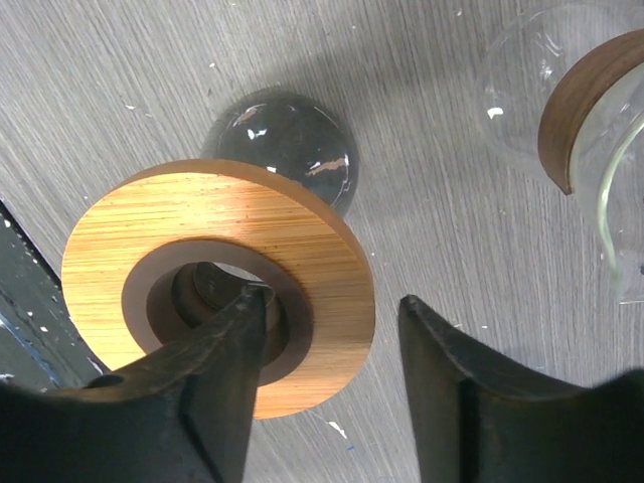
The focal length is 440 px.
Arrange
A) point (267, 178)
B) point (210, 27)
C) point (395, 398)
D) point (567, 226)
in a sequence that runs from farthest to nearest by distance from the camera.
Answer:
point (395, 398), point (567, 226), point (210, 27), point (267, 178)

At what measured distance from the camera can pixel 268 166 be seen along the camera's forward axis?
0.264m

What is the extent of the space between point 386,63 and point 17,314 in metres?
0.331

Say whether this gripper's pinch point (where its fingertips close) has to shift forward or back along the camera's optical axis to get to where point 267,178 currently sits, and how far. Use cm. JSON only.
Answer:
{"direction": "back", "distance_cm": 2.9}

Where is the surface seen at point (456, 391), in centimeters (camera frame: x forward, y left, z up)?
(7.1, -2.2, -2.5)

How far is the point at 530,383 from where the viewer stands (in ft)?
0.225

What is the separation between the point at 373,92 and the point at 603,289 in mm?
207

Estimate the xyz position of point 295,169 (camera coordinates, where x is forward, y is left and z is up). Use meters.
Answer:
(0.264, 0.016, 0.043)

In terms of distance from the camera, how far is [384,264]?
11.56 inches

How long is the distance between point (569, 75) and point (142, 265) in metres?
0.158

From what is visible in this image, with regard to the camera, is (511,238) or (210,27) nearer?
(210,27)

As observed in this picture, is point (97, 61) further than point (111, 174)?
No

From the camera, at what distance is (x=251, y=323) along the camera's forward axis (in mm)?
118

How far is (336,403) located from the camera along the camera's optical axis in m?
0.370

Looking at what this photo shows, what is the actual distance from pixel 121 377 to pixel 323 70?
0.653 ft

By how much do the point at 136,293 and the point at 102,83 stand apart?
0.551 feet

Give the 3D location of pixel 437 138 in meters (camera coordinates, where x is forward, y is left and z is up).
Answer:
(0.248, -0.066, 0.059)

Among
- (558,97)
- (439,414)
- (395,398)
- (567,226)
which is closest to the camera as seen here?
(439,414)

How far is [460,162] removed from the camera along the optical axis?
25.3 cm

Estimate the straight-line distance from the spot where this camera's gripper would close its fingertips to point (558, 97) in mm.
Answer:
110

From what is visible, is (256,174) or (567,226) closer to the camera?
(256,174)

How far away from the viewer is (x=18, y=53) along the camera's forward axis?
245 mm

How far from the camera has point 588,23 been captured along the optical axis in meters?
0.211

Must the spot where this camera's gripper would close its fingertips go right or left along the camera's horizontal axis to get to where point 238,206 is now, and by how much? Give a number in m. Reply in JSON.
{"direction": "left", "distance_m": 0.026}

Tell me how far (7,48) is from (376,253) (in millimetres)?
242

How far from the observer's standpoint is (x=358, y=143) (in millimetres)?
253

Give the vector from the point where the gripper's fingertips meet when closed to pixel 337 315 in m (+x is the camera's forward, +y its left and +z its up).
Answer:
(-0.013, -0.002, -0.003)
